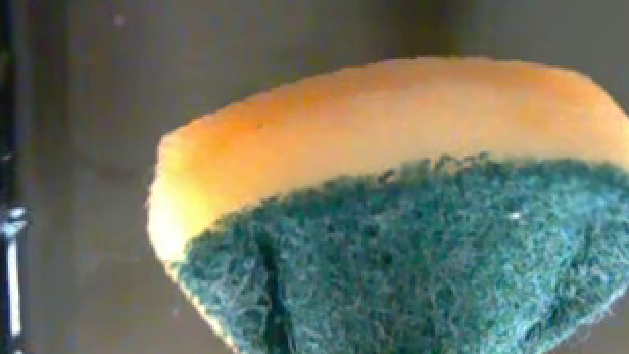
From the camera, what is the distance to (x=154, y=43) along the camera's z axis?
0.11 meters

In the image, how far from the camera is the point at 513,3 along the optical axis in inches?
4.09

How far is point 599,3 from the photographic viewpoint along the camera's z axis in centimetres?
10.2

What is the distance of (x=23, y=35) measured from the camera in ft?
0.38

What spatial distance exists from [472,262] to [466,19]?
50mm

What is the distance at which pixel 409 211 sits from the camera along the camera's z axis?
6.9 cm

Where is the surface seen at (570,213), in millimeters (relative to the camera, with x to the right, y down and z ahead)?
(28, 4, 70)

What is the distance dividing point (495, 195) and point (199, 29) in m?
0.06

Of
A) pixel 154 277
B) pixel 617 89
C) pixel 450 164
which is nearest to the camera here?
pixel 450 164

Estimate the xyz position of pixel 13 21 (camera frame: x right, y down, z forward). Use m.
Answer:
(-0.047, -0.025, 0.115)

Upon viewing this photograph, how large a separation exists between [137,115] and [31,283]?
0.127ft

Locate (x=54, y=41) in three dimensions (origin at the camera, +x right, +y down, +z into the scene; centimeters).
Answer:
(-4.1, -2.2, 11.6)

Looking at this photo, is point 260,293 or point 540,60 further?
point 540,60

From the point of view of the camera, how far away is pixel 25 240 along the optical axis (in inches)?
5.03

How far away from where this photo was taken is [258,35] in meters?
0.11

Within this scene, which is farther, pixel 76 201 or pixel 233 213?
pixel 76 201

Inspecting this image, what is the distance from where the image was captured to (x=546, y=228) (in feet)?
0.23

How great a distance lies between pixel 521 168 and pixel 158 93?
69 mm

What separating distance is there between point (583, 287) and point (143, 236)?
3.12 inches

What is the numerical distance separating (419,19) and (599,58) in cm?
3.1

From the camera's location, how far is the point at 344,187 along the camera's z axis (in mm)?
70

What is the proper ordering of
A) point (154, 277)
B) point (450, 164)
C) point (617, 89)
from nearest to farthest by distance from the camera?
point (450, 164) → point (617, 89) → point (154, 277)

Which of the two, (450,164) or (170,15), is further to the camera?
(170,15)
